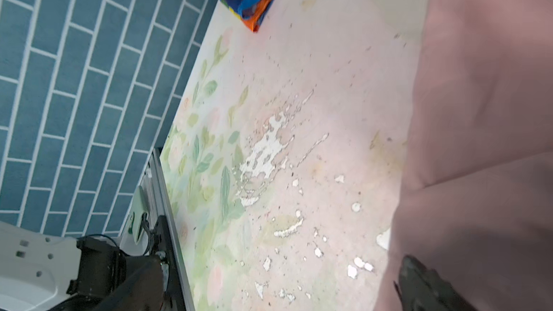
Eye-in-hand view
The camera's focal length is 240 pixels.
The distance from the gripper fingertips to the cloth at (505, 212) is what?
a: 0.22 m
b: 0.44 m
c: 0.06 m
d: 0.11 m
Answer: d
